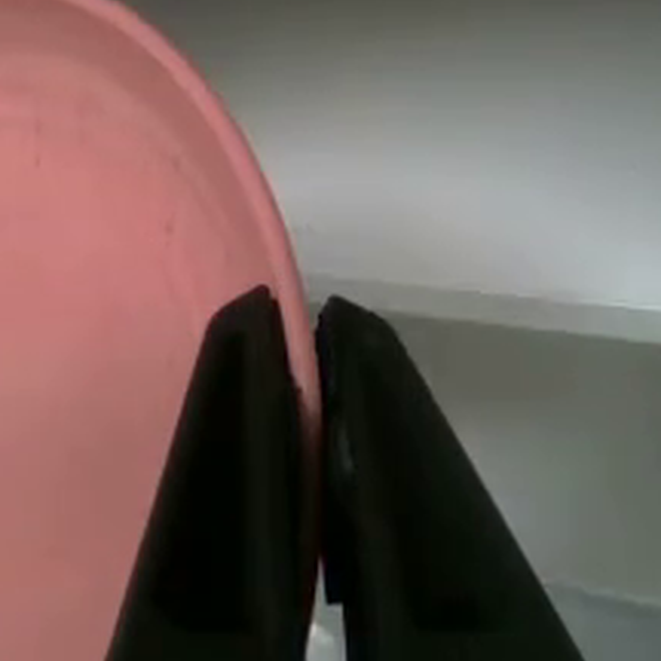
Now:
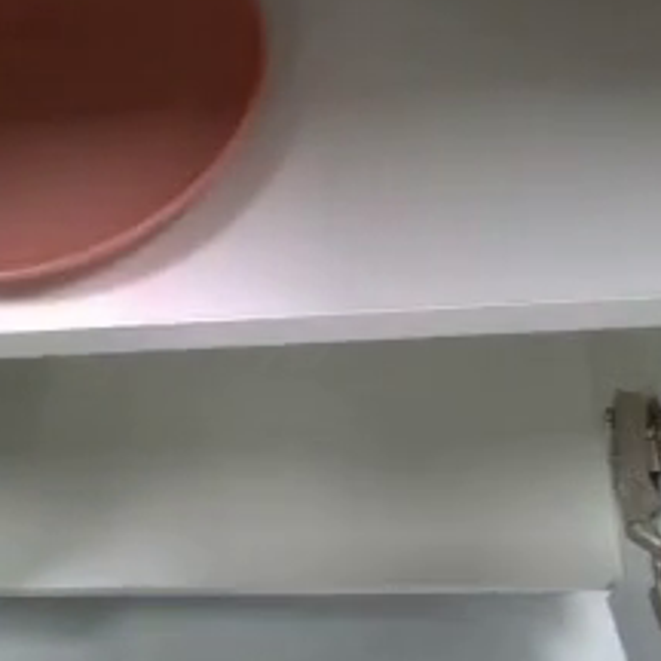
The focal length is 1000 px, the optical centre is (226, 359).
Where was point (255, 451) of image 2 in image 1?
[577, 409]
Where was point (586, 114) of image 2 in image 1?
out of view
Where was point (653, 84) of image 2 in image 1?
out of view
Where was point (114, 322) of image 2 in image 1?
[509, 286]
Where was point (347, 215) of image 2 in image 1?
out of view
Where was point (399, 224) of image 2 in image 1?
out of view
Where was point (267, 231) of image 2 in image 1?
out of view
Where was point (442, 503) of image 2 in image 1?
out of view
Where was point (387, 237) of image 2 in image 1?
out of view
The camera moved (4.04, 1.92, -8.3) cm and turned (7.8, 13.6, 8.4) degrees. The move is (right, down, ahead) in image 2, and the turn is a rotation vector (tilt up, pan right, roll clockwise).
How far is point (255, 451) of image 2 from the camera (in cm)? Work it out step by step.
Same point in image 1: (577, 409)
Lens distortion: small
Without the rotation = (577, 409) rotated by (-7.8, -13.6, -8.4) degrees = (343, 508)
Parallax in x = 343 − 255 = 88 px
Pixels from centre = 343 − 226 = 117 px
Depth = (focal length × move right − pixels from centre × move ahead) ÷ parallax = (1000 × 4.04 − 117 × (-8.3)) ÷ 88 = (4040 − (-971.1)) ÷ 88 = 5011.1 ÷ 88 = 56.9 cm
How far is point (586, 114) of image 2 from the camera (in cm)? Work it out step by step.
Same point in image 1: out of view, so can't triangulate
Depth by eye ≈ 29.5 cm
